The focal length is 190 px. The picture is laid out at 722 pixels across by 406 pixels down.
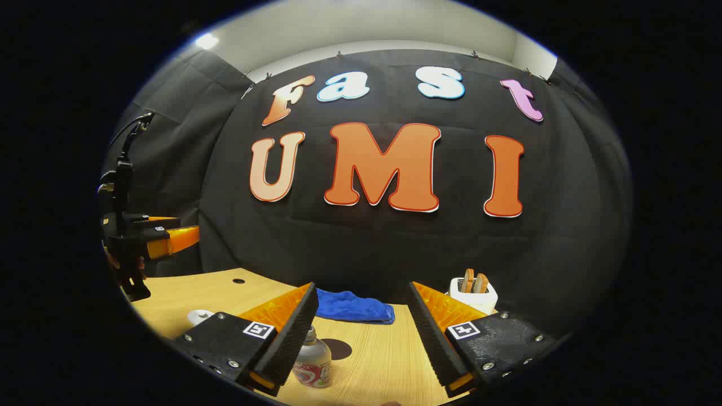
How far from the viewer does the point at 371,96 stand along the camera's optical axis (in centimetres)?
59.2

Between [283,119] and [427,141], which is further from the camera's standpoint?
[283,119]

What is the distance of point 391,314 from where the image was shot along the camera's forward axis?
0.47m

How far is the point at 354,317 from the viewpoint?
17.04 inches

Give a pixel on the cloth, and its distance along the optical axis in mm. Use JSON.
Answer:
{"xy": [352, 308], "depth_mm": 469}

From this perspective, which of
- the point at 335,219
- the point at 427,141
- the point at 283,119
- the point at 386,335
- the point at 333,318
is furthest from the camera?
the point at 283,119

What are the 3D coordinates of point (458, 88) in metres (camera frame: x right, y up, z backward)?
(0.385, 0.543, -0.504)

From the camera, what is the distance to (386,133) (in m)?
0.55

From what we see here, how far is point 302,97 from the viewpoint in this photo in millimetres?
695

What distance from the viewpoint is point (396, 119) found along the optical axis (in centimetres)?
55.4

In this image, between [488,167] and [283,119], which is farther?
[283,119]

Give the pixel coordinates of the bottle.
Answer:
[311,358]

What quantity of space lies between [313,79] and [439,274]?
3.709 ft

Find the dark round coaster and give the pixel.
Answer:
(338, 349)

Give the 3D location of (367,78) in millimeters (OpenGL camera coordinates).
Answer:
(20, 645, -612)

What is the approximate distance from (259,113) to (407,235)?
3.389ft

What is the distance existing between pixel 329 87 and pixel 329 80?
69 millimetres

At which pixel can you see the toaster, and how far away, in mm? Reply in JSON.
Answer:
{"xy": [474, 290], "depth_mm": 371}

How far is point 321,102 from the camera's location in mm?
655

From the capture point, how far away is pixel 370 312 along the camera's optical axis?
44.9 cm

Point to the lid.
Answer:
(199, 317)

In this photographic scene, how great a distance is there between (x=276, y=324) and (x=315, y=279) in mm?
624
